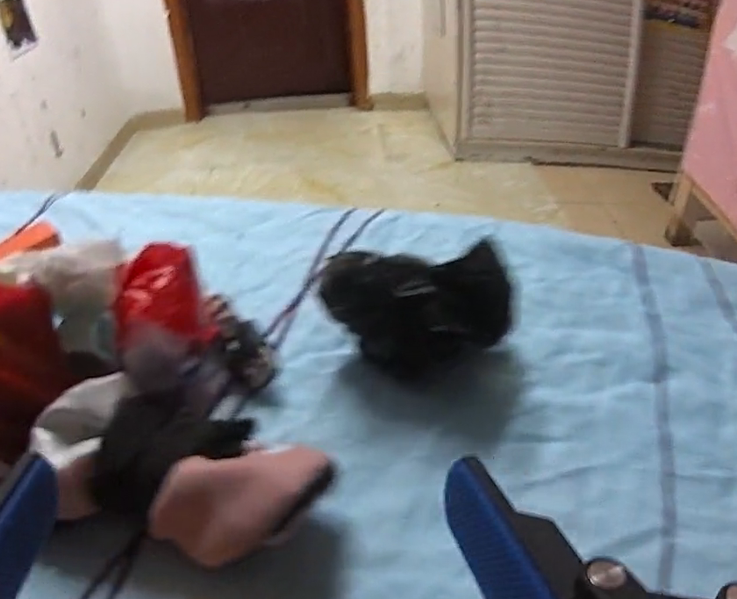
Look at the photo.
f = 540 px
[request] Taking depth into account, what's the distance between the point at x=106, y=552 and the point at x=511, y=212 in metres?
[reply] 1.78 metres
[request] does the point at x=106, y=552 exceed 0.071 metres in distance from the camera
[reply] yes
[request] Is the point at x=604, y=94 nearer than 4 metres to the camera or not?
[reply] yes
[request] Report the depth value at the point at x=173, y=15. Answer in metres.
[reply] 2.14 metres
